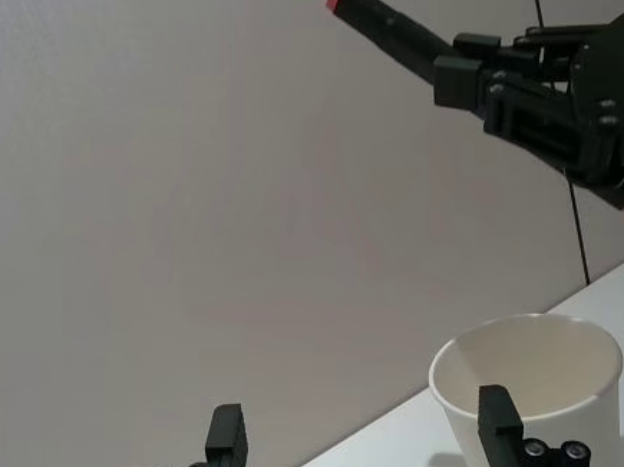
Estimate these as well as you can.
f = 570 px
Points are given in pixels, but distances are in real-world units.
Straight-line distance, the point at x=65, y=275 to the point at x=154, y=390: 3.7in.
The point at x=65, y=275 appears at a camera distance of 13.3in.
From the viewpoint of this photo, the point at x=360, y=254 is 16.6in away.
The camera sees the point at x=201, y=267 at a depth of 14.7in.
